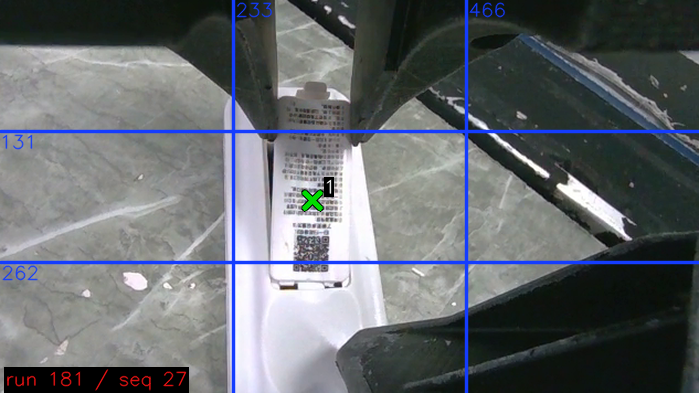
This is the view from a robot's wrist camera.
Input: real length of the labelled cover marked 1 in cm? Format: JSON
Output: {"value_cm": 5.5}
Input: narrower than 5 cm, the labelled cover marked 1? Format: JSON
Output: {"value": true}
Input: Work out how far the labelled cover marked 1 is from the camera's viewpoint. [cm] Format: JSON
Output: {"value_cm": 14.1}
